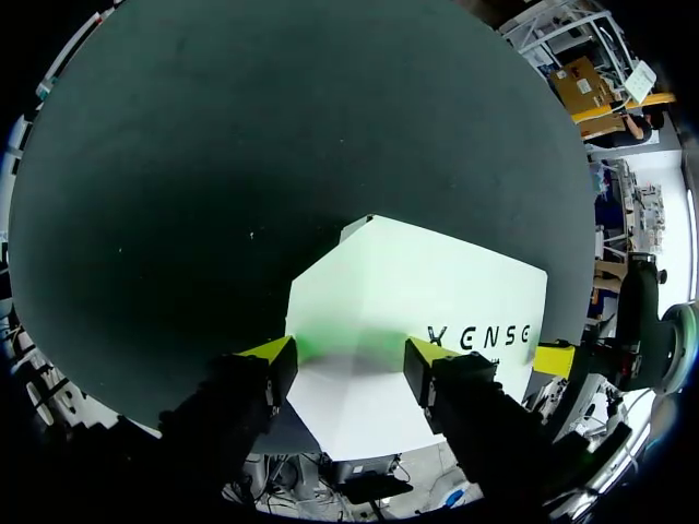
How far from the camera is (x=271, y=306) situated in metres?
0.132

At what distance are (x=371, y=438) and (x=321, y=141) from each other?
190 mm

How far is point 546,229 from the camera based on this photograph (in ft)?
0.737

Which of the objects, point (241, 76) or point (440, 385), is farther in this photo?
point (241, 76)

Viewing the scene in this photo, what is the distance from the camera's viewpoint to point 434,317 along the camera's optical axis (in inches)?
4.56

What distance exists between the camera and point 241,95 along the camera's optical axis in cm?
11.8

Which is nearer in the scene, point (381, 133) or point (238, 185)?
point (238, 185)

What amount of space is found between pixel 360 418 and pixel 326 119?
7.41 inches

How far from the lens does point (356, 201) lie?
0.146 metres

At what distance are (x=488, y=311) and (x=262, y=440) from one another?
0.640 feet

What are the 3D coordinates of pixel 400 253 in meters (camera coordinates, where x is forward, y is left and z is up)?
(0.110, -0.024, 0.001)

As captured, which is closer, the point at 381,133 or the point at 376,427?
the point at 376,427

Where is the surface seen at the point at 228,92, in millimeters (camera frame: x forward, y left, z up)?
(115, 87, 116)

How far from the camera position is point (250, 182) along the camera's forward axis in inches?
4.94

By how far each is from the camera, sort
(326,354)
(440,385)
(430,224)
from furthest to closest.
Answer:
(430,224)
(326,354)
(440,385)

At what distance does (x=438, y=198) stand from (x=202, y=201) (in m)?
0.165

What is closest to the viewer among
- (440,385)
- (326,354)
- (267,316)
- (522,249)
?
(440,385)

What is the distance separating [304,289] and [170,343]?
104 mm

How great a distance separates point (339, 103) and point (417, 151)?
2.73 inches

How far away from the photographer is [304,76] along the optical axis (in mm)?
130

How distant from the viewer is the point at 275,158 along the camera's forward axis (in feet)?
0.424

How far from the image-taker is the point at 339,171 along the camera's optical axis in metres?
0.141

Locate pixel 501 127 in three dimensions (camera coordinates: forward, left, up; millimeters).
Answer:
(195, -175, 150)
